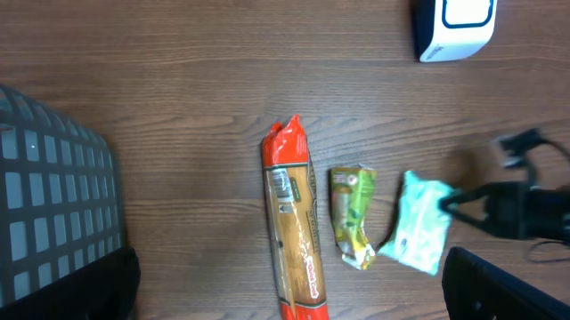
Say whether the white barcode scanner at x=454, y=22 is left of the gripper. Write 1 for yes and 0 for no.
0
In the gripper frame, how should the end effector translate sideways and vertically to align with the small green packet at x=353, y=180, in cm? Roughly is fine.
right 9, down 12
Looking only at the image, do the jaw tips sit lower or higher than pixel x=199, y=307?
higher
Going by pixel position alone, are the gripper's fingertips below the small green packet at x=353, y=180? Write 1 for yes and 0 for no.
1
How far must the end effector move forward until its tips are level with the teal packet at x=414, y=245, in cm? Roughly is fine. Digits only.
25
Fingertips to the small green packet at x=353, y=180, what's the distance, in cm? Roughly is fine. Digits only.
30
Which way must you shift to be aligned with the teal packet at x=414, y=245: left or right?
right
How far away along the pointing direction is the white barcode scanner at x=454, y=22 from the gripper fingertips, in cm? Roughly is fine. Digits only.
37
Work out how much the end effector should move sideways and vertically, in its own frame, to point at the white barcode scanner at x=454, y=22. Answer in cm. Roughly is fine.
right 23, up 7
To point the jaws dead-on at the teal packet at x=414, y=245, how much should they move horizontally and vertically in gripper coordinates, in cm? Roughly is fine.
right 18, down 22
